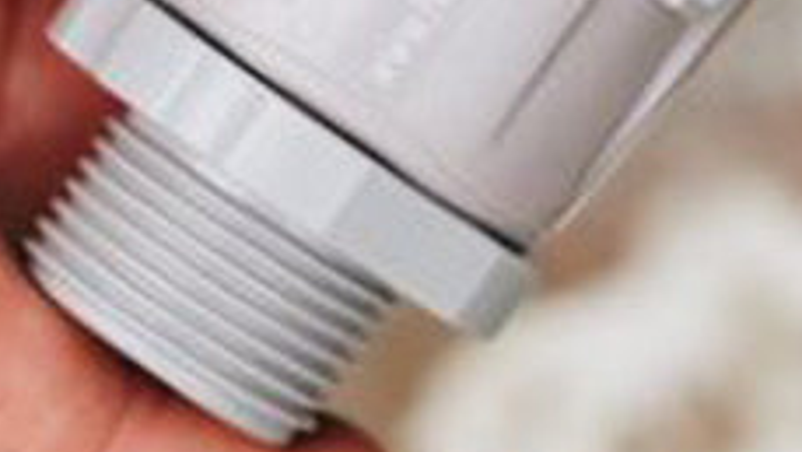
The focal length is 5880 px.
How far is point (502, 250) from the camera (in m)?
0.448
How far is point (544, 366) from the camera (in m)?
0.584
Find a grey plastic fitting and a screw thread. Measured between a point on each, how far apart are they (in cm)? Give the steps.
Grey plastic fitting: at (404, 12), depth ≈ 43.6 cm
Screw thread: at (201, 285), depth ≈ 45.3 cm
Gap across the image ≈ 2.6 cm
Depth gap = 45.3 - 43.6 = 1.7 cm
Total distance = √(gap across the image² + depth gap²) = √(2.6² + 1.7²) = 3.1 cm
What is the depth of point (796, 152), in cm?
58.6
